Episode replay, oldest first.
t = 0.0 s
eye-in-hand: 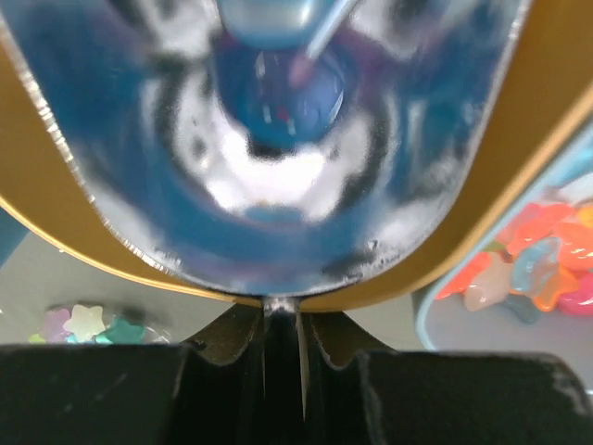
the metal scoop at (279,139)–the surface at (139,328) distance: 14.5 cm
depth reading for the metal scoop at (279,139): 10.1 cm
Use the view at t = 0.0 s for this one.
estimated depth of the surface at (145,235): 9.4 cm
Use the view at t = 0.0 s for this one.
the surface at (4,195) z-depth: 7.5 cm
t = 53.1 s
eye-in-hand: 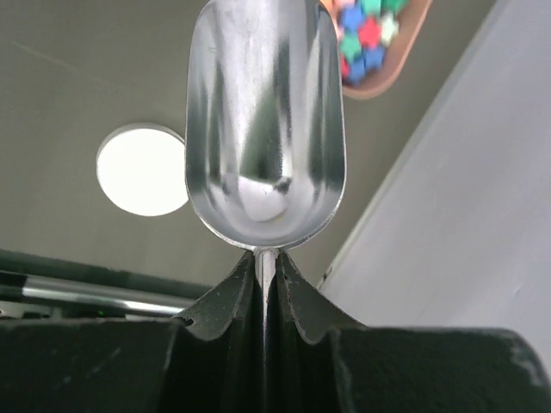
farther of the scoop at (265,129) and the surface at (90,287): The surface at (90,287)
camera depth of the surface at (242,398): 6.1 cm
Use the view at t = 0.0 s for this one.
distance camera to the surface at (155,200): 9.6 cm
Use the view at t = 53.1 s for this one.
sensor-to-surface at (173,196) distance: 32.4 cm
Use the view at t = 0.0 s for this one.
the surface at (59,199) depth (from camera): 8.5 cm
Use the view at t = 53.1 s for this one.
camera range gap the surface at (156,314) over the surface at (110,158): 10.8 cm
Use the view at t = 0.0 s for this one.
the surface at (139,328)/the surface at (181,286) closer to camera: The surface at (181,286)
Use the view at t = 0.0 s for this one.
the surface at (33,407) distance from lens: 3.0 cm
